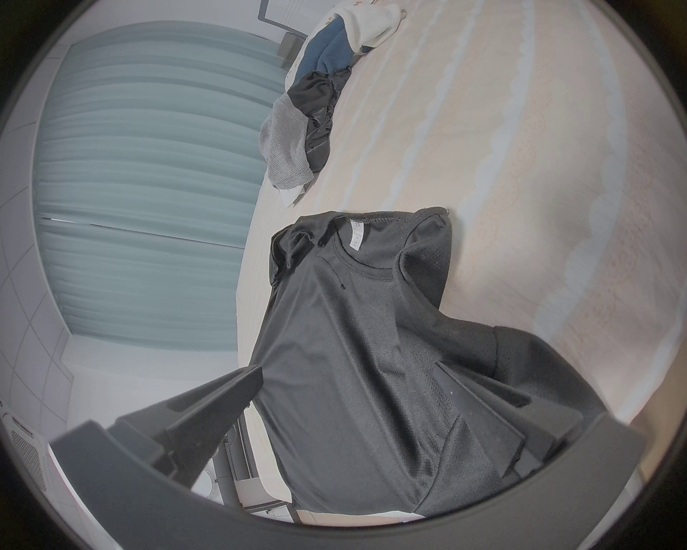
Give the depth of the surface at x=219, y=383 relative to the camera. Answer in centimeters. A rough figure will do. Digits only.
6

I want the one farther from the camera, the surface at x=488, y=146 or the surface at x=322, y=339.
surface at x=322, y=339

what's the real distance the surface at x=488, y=146 to the surface at x=322, y=339
Answer in centimeters. A rough figure will do. Digits only.
25

Which object, the surface at x=291, y=268 or the surface at x=311, y=447, has more distance to the camera?
surface at x=291, y=268

